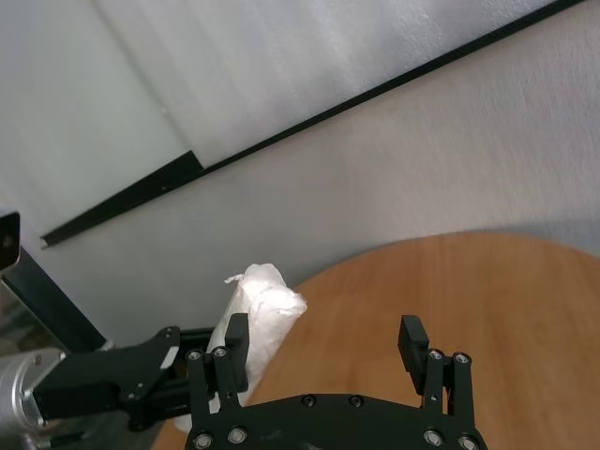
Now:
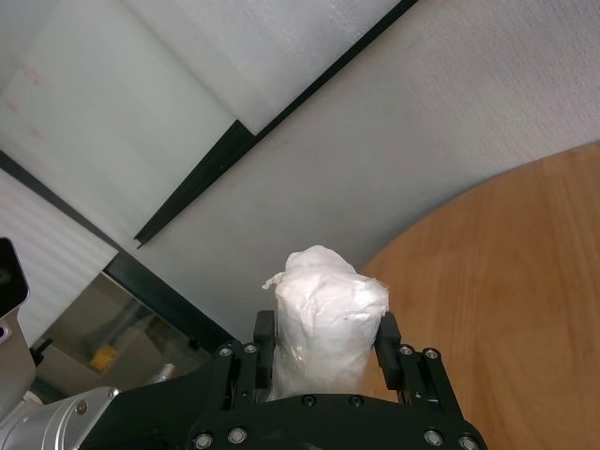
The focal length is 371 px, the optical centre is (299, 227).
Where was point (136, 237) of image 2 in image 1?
[43, 237]
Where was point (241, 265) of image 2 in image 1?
[155, 284]
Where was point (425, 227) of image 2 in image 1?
[332, 274]
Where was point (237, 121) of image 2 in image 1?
[191, 152]
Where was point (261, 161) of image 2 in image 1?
[202, 191]
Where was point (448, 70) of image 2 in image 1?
[368, 158]
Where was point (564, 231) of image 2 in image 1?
[426, 291]
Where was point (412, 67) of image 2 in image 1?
[343, 149]
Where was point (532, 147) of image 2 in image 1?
[417, 227]
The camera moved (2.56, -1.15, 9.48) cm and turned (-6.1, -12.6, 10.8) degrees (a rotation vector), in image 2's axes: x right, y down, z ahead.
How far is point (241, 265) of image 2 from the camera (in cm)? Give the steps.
Same point in image 1: (155, 284)
Lens distortion: small
Corrected for the turn = (155, 284) rotated by (6.1, 12.6, -10.8) degrees = (252, 259)
Shift in x = 252 - 241 = 11 px
Pixels from centre = 252 - 299 = -47 px
Depth = (focal length * move right - pixels from centre * move ahead) / shift = (371 * 2.56 - (-47) * 9.48) / 11 = (949.76 - (-445.56)) / 11 = 1395.32 / 11 = 126.8 cm
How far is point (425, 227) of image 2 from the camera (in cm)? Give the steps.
Same point in image 1: (332, 274)
Lens distortion: small
Corrected for the turn = (332, 274) rotated by (6.1, 12.6, -10.8) degrees = (421, 220)
Shift in y = 220 - 227 = -7 px, too small to triangulate
Depth ≈ 52.9 cm
